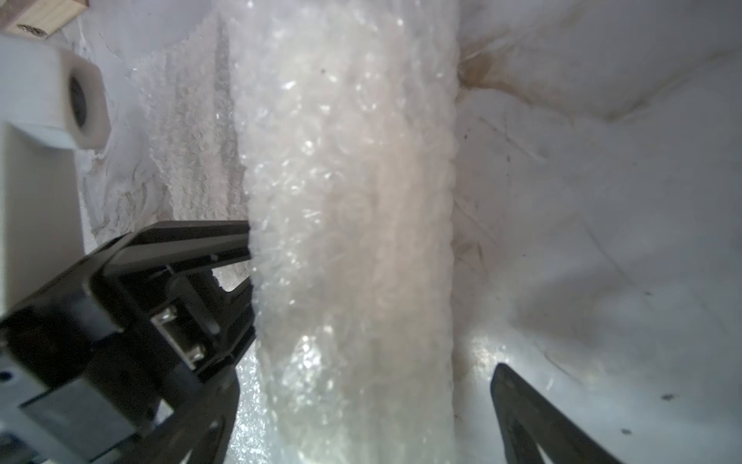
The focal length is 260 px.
The planar move that aligns the end effector with the bubble wrap near 344,71 is 7 mm left and 93 mm up.
The gripper's remaining advance to be level with the bubble wrap near 344,71 is 23 mm.
